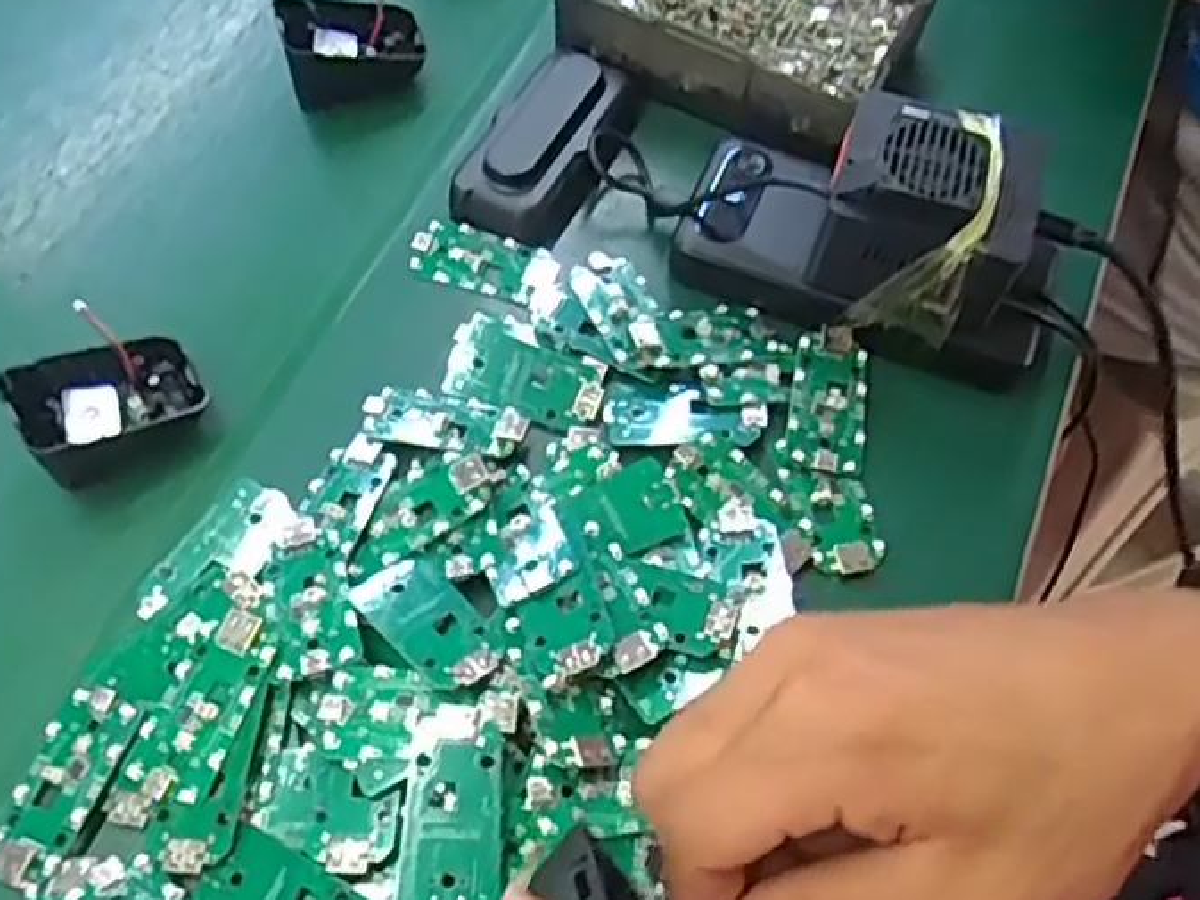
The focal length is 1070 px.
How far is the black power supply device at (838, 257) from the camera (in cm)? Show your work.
Opposite edges: (677, 225), (1041, 350)
Real size: about 15.5 cm
Apparent size = sqrt((1041 - 677)^2 + (350 - 225)^2) = 385 px
Distance = focal length * real size / apparent size = 1070 * 15.5 / 385 = 43.1 cm
